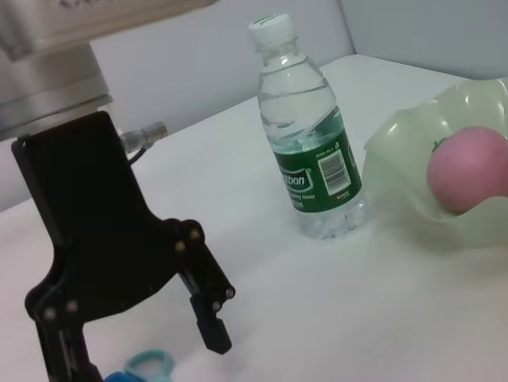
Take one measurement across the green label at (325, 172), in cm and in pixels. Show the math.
Physical size: about 5.6 cm
Edges: (286, 186), (355, 163)
Apparent size = sqrt((355 - 286)^2 + (186 - 163)^2) = 73 px
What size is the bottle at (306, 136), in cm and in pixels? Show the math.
Physical size: about 17.7 cm
Edges: (267, 17), (339, 233)
Apparent size = sqrt((339 - 267)^2 + (233 - 17)^2) = 228 px
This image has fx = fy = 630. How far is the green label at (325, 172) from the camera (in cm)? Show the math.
Distance from the camera = focal length * physical size / apparent size = 630 * 5.6 / 73 = 48.3 cm
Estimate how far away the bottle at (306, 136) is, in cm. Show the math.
Distance from the camera = focal length * physical size / apparent size = 630 * 17.7 / 228 = 48.9 cm
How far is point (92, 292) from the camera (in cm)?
30.1
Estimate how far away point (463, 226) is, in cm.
40.7
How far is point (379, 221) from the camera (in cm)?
50.7
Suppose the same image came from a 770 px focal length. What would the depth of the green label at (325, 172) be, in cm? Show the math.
Distance from the camera = focal length * physical size / apparent size = 770 * 5.6 / 73 = 59.1 cm
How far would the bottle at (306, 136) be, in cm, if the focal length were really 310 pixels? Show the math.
Distance from the camera = focal length * physical size / apparent size = 310 * 17.7 / 228 = 24.1 cm
